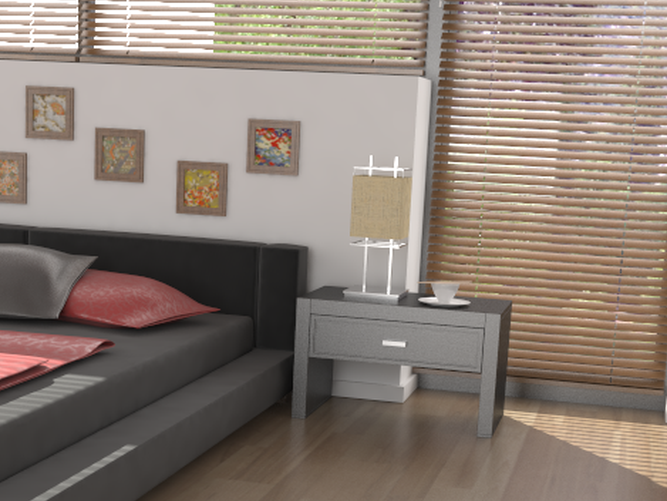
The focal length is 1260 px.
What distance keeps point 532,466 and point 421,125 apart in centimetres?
147

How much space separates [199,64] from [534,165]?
1380mm

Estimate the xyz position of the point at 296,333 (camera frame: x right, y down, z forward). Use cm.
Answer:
(-13, 29, 434)

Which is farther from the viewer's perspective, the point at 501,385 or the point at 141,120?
the point at 141,120

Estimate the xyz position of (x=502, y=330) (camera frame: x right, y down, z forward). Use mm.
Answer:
(577, 274, 4293)

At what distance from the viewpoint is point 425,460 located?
3876mm

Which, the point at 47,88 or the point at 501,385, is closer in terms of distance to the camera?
the point at 501,385

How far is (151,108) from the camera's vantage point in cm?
487

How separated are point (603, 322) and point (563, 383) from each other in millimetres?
279

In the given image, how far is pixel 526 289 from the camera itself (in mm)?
4879

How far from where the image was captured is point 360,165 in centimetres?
470

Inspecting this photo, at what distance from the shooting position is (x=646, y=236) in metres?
4.75

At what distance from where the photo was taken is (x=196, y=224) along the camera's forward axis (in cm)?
487

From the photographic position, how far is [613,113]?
474 cm

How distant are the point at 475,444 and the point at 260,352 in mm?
909

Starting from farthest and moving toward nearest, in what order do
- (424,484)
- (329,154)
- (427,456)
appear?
1. (329,154)
2. (427,456)
3. (424,484)

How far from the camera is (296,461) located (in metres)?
3.78

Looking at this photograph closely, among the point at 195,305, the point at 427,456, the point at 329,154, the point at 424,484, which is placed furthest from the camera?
the point at 329,154

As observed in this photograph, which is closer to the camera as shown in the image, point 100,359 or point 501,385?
point 100,359

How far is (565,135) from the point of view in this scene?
4.80 meters

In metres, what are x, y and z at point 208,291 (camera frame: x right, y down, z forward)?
(-0.46, 0.15, 4.68)

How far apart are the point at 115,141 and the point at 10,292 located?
0.95 m

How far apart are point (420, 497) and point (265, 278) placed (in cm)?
139
